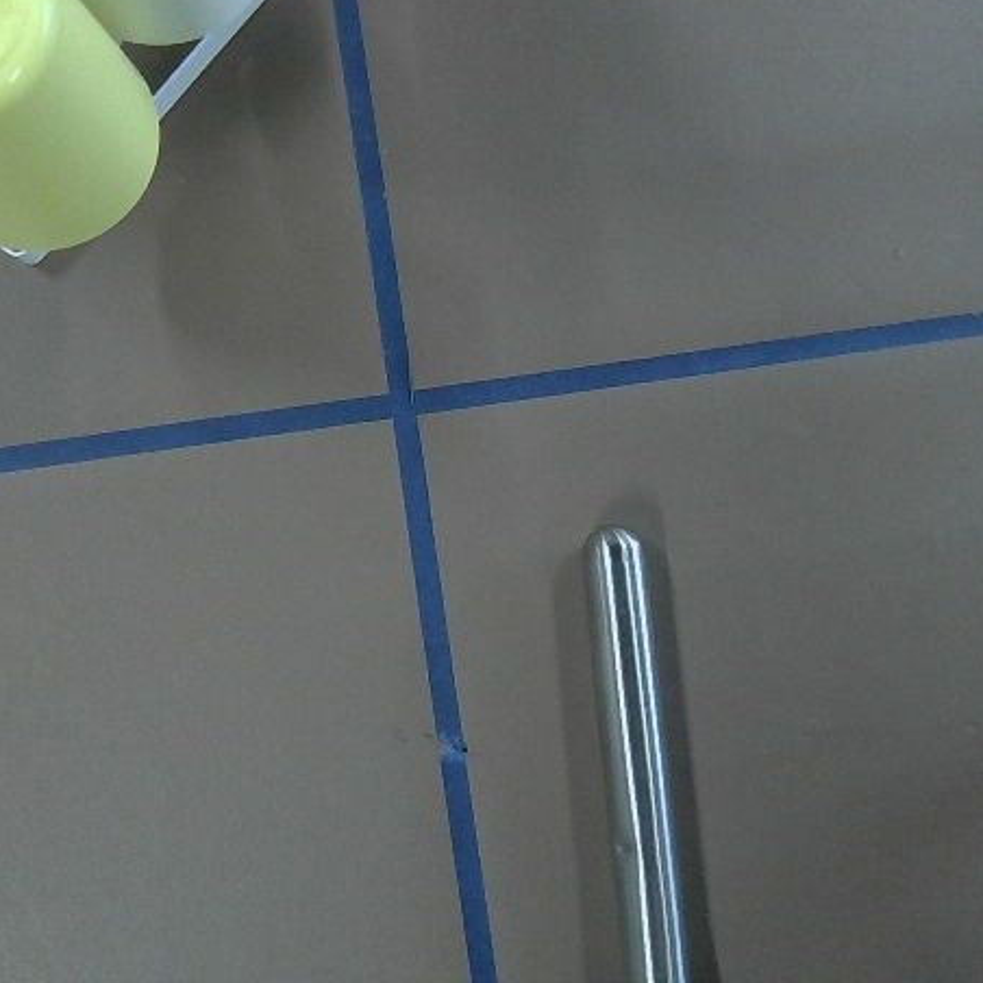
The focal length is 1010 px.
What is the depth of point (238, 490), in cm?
39.3
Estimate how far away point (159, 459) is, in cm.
39.2
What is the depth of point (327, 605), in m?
0.393
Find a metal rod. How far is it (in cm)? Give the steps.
Pixel: (618, 575)
Edge pixels: (608, 759), (666, 753)
Apparent size = √((666 - 608)² + (759 - 753)²) = 58 px
Physical size ≈ 2.2 cm
Depth = focal length × physical size / apparent size = 1010 × 2.2 / 58 = 38.3 cm
